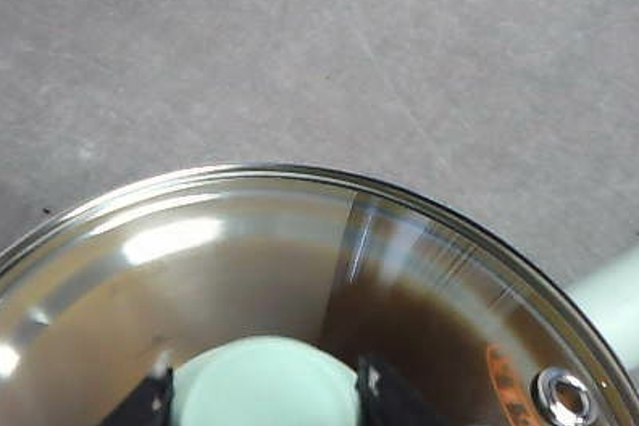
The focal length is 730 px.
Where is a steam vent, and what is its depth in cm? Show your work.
Position in the image: (567, 397)
Edges: (546, 418), (582, 383)
Apparent size = √((582 - 546)² + (418 - 383)²) = 50 px
Real size ≈ 1.1 cm
Distance = focal length × real size / apparent size = 730 × 1.1 / 50 = 16.1 cm
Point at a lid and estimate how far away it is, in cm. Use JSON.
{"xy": [223, 304], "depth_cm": 17.1}
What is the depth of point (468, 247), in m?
0.172
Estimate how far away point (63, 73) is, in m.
0.412
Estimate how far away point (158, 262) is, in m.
0.170
